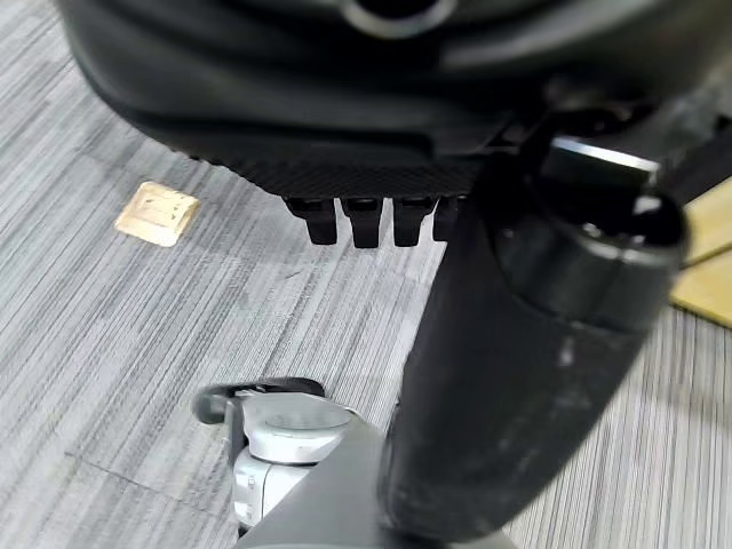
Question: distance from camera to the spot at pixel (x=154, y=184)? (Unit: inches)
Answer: 25.9

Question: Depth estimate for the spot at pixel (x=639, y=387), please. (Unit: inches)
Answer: 27.1

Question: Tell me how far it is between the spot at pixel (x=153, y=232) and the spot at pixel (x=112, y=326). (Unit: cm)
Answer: 17.8

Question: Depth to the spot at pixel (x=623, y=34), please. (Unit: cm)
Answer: 3.9

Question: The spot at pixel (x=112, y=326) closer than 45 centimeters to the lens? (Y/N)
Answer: N

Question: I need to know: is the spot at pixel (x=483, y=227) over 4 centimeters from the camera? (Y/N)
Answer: Y

